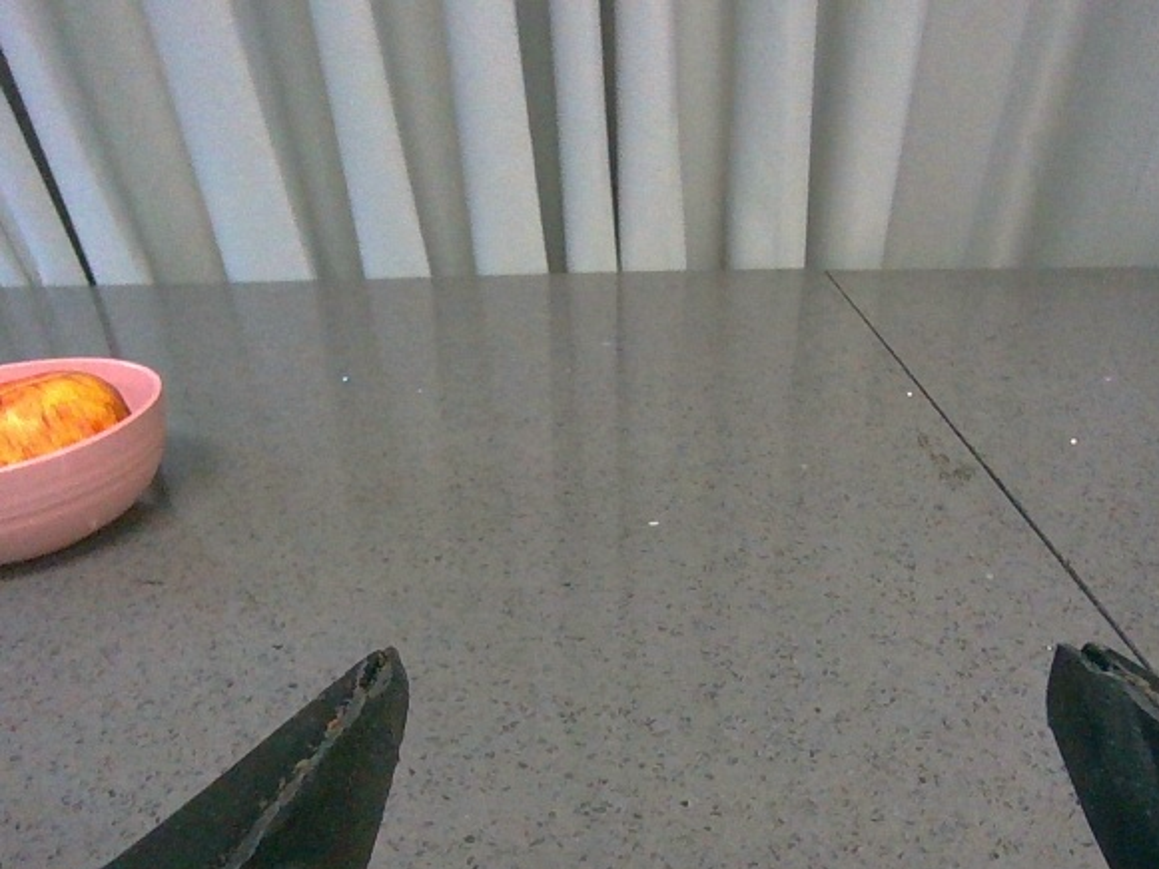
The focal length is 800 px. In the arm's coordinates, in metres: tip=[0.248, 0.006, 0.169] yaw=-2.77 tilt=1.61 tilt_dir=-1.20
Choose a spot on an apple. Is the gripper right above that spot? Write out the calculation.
Apple: at (56, 415)
Spot straight below the gripper: below the image
Gap right in the image ≈ -0.265 m
Gap up in the image ≈ 0.240 m
Image right, in the arm's axes = (cos(yaw), sin(yaw)) = (cos(-2.77), sin(-2.77)) = (-0.932, -0.363)
Image up, in the arm's axes = (-sin(yaw), cos(yaw)) = (0.363, -0.932)
Move = gap right × image right + gap up × image up = -0.265 × (-0.932, -0.363) + 0.240 × (0.363, -0.932) = (0.334, -0.127) m
Goal = tip + move = (0.248, 0.006) + (0.334, -0.127) = (0.582, -0.121) m
Length of the move = √(0.334² + (-0.127)²) = 0.357 m
Lined up (within 0.02 m)? 0.357 ≥ 0.02, so no
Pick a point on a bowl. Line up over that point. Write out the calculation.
Bowl: at (70, 479)
Spot straight below the gripper: below the image
Gap right in the image ≈ -0.239 m
Gap up in the image ≈ 0.202 m
Image right, in the arm's axes = (cos(yaw), sin(yaw)) = (cos(-2.77), sin(-2.77)) = (-0.932, -0.363)
Image up, in the arm's axes = (-sin(yaw), cos(yaw)) = (0.363, -0.932)
Move = gap right × image right + gap up × image up = -0.239 × (-0.932, -0.363) + 0.202 × (0.363, -0.932) = (0.296, -0.102) m
Goal = tip + move = (0.248, 0.006) + (0.296, -0.102) = (0.544, -0.096) m
Length of the move = √(0.296² + (-0.102)²) = 0.313 m
Lined up already (within 0.02 m)? 0.313 ≥ 0.02, so no
